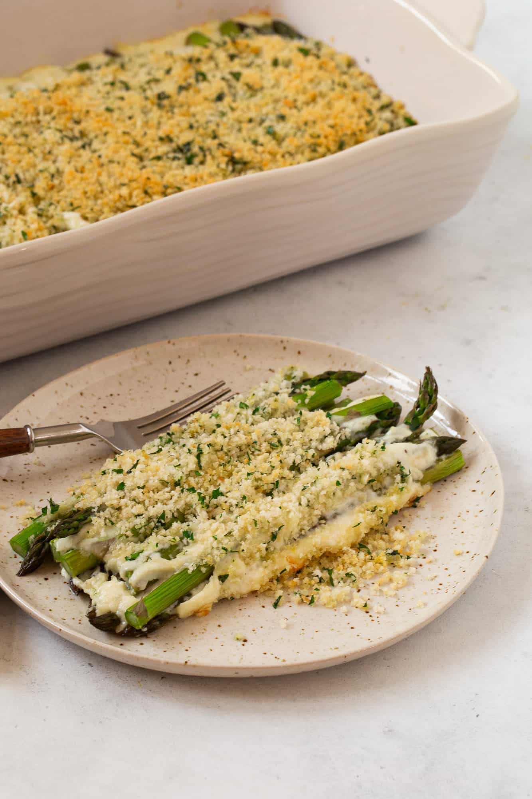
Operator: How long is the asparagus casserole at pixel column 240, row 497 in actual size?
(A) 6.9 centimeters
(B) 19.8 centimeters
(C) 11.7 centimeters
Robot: B
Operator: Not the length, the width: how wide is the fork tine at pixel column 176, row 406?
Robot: 0.4 centimeters
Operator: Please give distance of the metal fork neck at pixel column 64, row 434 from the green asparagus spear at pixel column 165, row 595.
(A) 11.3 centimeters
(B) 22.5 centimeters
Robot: A
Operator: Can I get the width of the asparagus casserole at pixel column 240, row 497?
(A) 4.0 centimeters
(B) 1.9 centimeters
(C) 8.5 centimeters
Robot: C
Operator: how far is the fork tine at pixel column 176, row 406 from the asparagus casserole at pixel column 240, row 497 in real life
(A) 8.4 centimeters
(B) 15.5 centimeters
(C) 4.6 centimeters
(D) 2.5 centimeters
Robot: A
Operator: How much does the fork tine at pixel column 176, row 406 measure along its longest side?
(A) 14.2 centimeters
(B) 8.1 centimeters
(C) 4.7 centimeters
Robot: C
